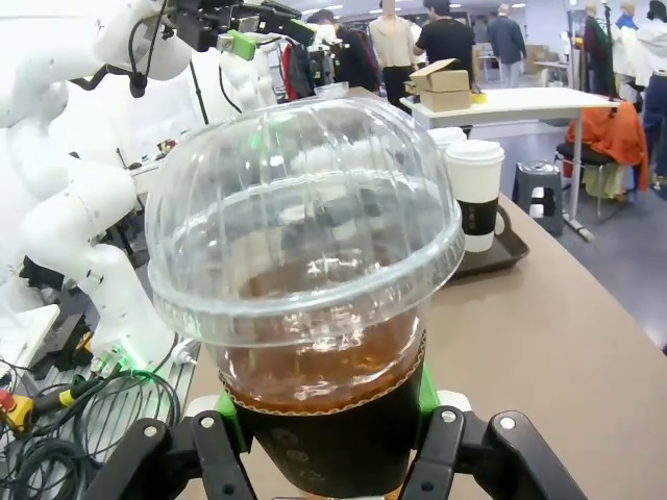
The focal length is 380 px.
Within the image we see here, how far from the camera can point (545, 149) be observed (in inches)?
135.80

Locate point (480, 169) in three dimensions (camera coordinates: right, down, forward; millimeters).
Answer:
(207, -128, 494)

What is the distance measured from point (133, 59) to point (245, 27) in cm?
14.0

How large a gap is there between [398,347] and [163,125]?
2349 millimetres

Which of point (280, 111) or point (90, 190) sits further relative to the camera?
point (90, 190)

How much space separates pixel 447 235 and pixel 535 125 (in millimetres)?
5249

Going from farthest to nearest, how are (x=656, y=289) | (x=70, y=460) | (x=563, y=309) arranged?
(x=656, y=289) → (x=70, y=460) → (x=563, y=309)

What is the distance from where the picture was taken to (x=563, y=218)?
2181 mm

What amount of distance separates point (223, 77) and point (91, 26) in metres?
1.872

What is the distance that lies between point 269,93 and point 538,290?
2553 mm

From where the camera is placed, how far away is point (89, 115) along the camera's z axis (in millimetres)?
2637

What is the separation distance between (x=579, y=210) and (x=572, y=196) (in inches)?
13.46

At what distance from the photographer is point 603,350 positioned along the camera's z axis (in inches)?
14.19

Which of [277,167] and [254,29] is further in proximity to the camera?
[254,29]

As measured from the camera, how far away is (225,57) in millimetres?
1943

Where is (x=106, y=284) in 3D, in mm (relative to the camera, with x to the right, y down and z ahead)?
(-415, 45, 602)

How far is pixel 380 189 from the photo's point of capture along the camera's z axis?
0.277 feet

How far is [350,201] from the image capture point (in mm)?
83

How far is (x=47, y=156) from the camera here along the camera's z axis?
0.559m

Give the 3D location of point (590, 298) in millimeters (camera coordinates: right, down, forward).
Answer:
(355, 53, 438)

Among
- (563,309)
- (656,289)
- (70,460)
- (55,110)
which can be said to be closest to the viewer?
(563,309)

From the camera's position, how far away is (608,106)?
58.77 inches
